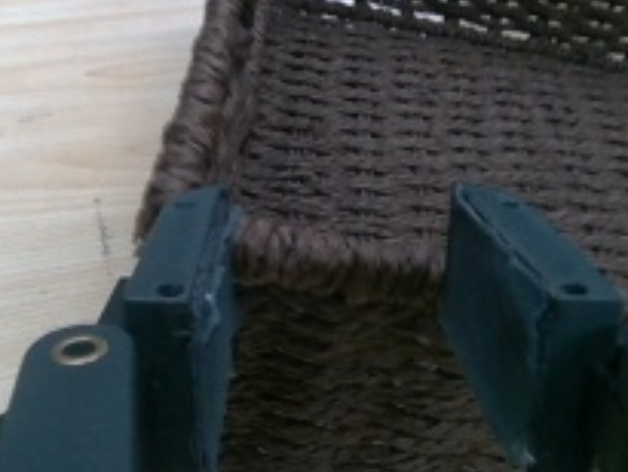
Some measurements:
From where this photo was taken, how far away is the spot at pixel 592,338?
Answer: 76 mm.
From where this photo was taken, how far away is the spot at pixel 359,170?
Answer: 278 mm.
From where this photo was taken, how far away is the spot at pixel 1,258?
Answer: 239 mm.
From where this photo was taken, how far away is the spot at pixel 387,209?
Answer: 268 mm.
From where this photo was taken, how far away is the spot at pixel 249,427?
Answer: 177 mm.
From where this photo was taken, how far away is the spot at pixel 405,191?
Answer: 275 mm.
